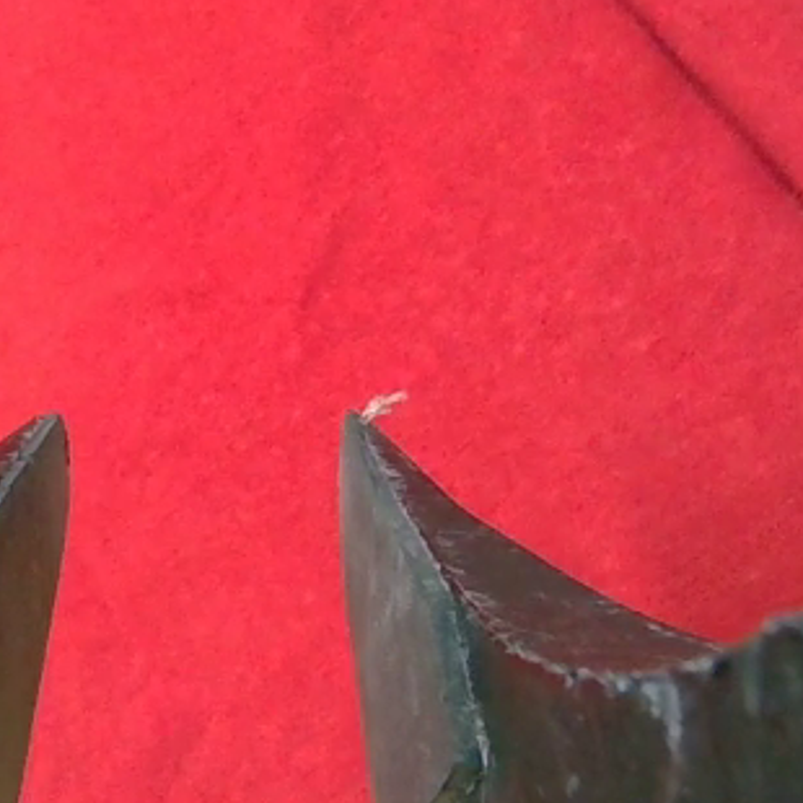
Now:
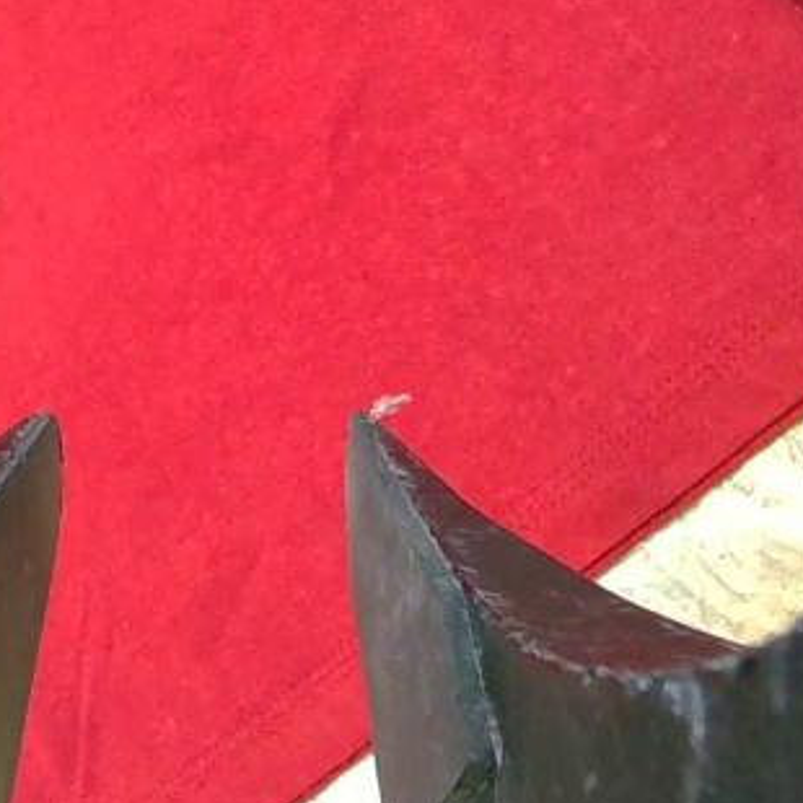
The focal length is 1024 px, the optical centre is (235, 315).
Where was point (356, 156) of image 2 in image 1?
[326, 320]
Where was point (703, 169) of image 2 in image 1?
[686, 380]
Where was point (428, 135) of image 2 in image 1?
[402, 307]
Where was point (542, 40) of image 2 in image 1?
[527, 217]
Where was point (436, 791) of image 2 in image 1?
on the gripper
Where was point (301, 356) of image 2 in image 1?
[259, 524]
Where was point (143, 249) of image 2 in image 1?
[106, 391]
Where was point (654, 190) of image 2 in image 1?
[632, 396]
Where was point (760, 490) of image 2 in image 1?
hidden
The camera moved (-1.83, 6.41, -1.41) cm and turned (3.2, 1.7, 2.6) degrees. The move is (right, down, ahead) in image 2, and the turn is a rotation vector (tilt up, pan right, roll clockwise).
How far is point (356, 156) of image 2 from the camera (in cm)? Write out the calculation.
In image 1: (326, 320)
Lens distortion: small
Without the rotation = (326, 320) rotated by (-3.2, -1.7, -2.6) degrees = (297, 374)
Shift in y = 374 - 156 = 218 px
Pixels from centre = 374 - 315 = 59 px
Depth = (focal length × move down - pixels from centre × move ahead) / shift = (1024 × 6.41 - 59 × (-1.41)) / 218 = (6563.84 - (-83.19)) / 218 = 6647.03 / 218 = 30.5 cm
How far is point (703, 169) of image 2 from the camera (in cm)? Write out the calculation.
In image 1: (686, 380)
Lens distortion: small
Without the rotation = (686, 380) rotated by (-3.2, -1.7, -2.6) degrees = (656, 417)
Shift in y = 417 - 169 = 248 px
Pixels from centre = 417 - 315 = 102 px
Depth = (focal length × move down - pixels from centre × move ahead) / shift = (1024 × 6.41 - 102 × (-1.41)) / 248 = (6563.84 - (-143.82)) / 248 = 6707.66 / 248 = 27.0 cm
